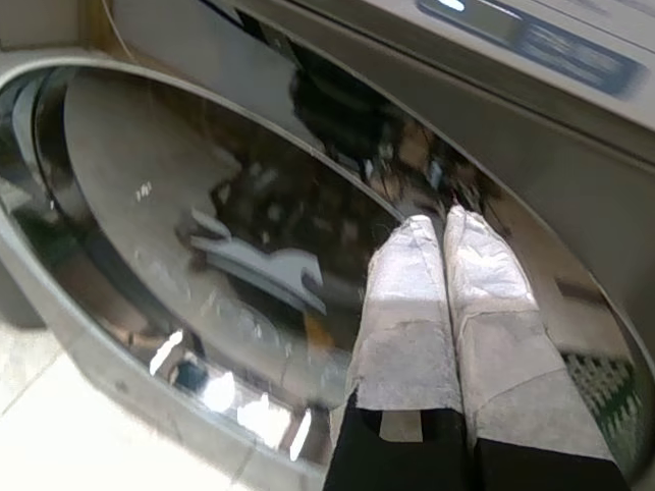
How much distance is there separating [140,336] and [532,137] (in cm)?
50.8

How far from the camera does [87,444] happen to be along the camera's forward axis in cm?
97.8

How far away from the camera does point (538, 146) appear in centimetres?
20.5

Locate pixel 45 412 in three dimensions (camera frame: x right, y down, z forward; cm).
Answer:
(-41.4, 24.7, 100.1)

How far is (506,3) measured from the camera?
169mm

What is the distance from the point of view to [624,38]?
6.30 inches

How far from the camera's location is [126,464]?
3.171 feet

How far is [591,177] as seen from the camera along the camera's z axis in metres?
0.205

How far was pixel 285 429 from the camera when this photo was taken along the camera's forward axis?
63.7 cm

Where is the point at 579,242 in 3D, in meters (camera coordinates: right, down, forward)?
(0.092, -0.001, 0.232)

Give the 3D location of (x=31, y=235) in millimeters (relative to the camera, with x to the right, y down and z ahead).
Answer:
(-240, -8, 558)

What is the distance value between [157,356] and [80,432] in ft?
1.413

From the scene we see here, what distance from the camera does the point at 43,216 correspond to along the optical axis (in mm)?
552

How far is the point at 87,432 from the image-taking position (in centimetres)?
98.7

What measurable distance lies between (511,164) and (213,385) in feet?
1.618

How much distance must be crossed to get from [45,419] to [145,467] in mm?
167

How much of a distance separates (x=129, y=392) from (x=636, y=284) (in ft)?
2.525
